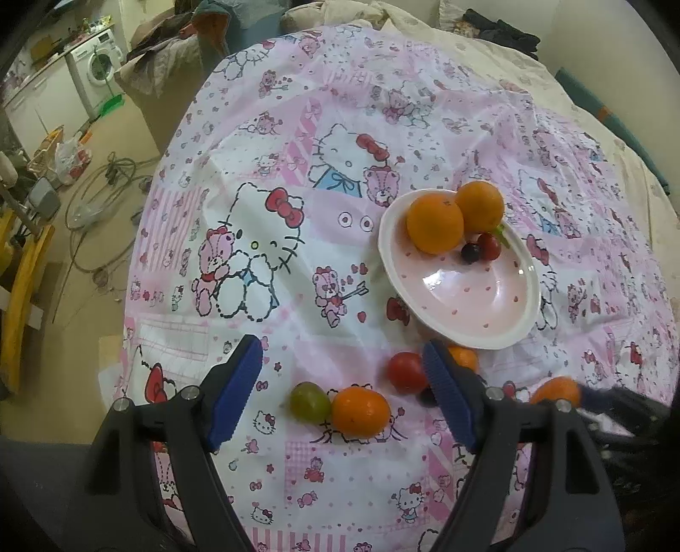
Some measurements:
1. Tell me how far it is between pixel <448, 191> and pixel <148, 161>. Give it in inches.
~51.5 in
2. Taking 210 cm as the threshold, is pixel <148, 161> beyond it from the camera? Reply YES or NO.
NO
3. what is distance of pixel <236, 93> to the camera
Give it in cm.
It's 28.8 cm away.
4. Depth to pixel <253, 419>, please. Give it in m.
About 0.167 m.
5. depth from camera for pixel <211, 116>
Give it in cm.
27.5 cm or so.
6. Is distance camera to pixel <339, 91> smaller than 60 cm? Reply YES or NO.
YES
